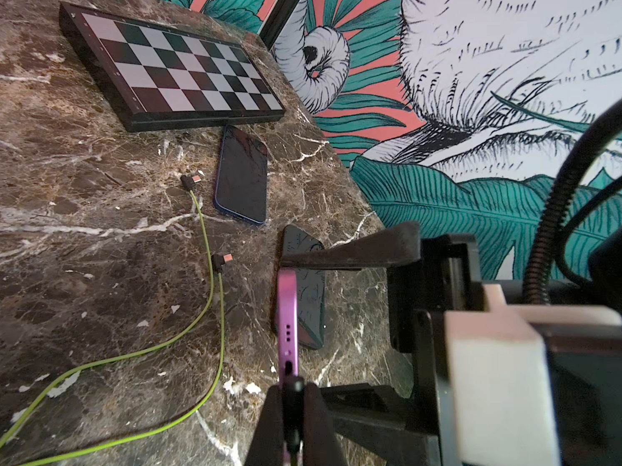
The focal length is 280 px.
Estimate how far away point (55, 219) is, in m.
0.22
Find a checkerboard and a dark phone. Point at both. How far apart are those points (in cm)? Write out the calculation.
Checkerboard: at (173, 79), depth ≈ 34.9 cm
Dark phone: at (240, 194), depth ≈ 36.0 cm
Offset across the image ≈ 15.4 cm
Depth offset = 36.0 − 34.9 = 1.1 cm
Total distance = √(offset across the image² + depth offset²) = √(15.4² + 1.1²) = 15.4 cm
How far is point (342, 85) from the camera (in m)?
0.65
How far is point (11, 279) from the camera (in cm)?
19.2
